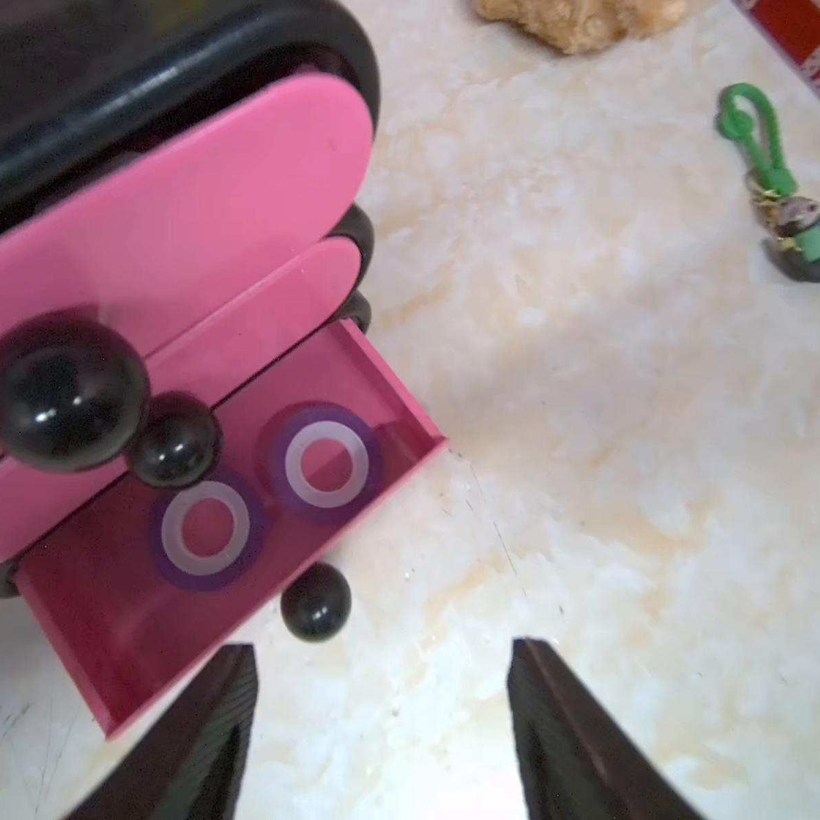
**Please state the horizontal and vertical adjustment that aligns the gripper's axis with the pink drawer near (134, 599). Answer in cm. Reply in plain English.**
In the end effector's frame, pointing the fingers straight at the pink drawer near (134, 599) calls for a shift of 11.0 cm to the left and 7.9 cm down.

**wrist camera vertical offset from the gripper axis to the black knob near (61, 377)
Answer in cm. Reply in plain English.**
You need 5.5 cm up.

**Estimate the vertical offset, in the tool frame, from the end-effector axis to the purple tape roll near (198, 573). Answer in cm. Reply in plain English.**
The up/down move of the end effector in its own frame that lines it up with the purple tape roll near (198, 573) is 7.1 cm down.

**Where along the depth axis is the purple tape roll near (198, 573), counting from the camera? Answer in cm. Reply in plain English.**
The camera is 21.0 cm from the purple tape roll near (198, 573).

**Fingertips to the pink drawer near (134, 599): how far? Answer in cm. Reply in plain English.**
16.0 cm, roughly.

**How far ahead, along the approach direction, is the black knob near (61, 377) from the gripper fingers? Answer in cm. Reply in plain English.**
Estimated 1.4 cm.

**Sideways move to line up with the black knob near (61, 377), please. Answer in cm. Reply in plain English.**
Roughly 5.7 cm to the left for the black knob near (61, 377).

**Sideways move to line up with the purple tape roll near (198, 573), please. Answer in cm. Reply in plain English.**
Best guess: 8.2 cm to the left.

